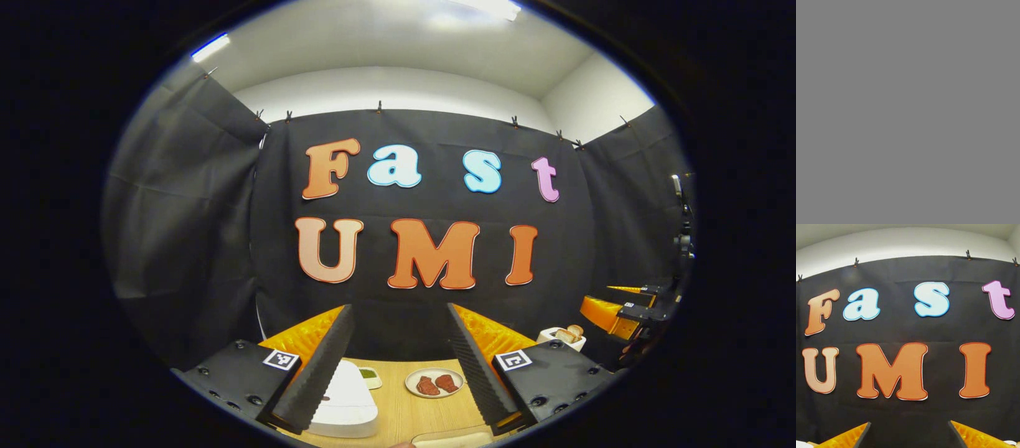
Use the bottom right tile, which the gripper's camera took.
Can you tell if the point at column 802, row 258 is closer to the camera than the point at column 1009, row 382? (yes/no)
no
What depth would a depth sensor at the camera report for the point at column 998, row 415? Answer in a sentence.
The point at column 998, row 415 sits about 60.2 cm away.
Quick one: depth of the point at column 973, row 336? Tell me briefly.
Approximately 73.6 cm.
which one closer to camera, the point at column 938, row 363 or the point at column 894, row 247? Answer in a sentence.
The point at column 938, row 363 is closer to the camera.
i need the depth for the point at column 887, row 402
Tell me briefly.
Roughly 70.2 cm.
